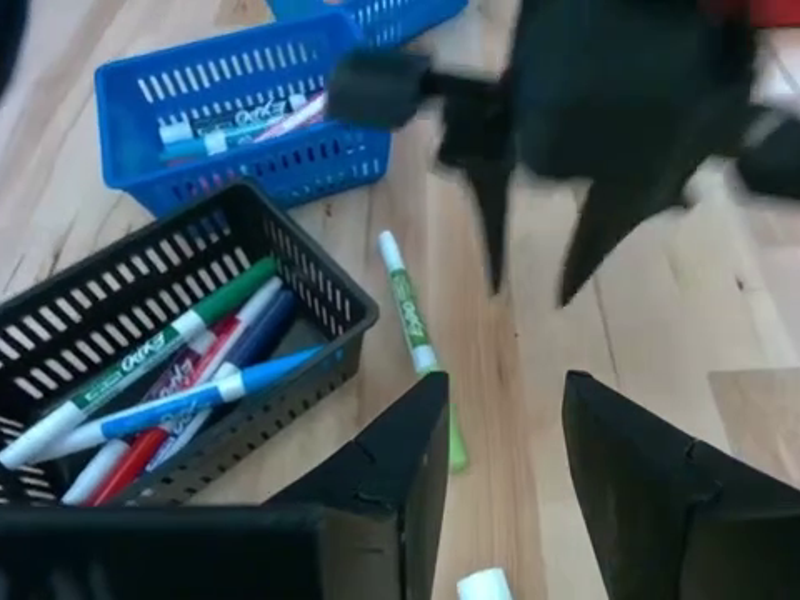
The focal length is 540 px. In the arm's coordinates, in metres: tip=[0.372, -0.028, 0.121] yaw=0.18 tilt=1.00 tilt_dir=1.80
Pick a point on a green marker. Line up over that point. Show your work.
Green marker: pixel (102, 389)
Spot straight below the gripper: (511, 554)
Gap right in the image ≈ -0.172 m
Gap up in the image ≈ 0.060 m
Image right, in the arm's axes = (cos(yaw), sin(yaw)) = (cos(0.18), sin(0.18)) = (0.984, 0.179)
Image up, in the arm's axes = (-sin(yaw), cos(yaw)) = (-0.179, 0.984)
Move = gap right × image right + gap up × image up = -0.172 × (0.984, 0.179) + 0.060 × (-0.179, 0.984) = (-0.180, 0.028) m
New position = tip + move = (0.372, -0.028) + (-0.180, 0.028) = (0.192, 0.000) m
Distance to move = √((-0.180)² + 0.028²) = 0.182 m
Lined up before moving (within 0.02 m)? 0.182 ≥ 0.02, so no
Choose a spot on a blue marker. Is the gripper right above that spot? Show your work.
Blue marker: pixel (147, 415)
Spot straight below the gripper: (511, 554)
Gap right in the image ≈ -0.152 m
Gap up in the image ≈ 0.049 m
Image right, in the arm's axes = (cos(yaw), sin(yaw)) = (cos(0.18), sin(0.18)) = (0.984, 0.179)
Image up, in the arm's axes = (-sin(yaw), cos(yaw)) = (-0.179, 0.984)
Move = gap right × image right + gap up × image up = -0.152 × (0.984, 0.179) + 0.049 × (-0.179, 0.984) = (-0.158, 0.021) m
New position = tip + move = (0.372, -0.028) + (-0.158, 0.021) = (0.214, -0.007) m
Distance to move = √((-0.158)² + 0.021²) = 0.159 m
Lined up (within 0.02 m)? 0.159 ≥ 0.02, so no
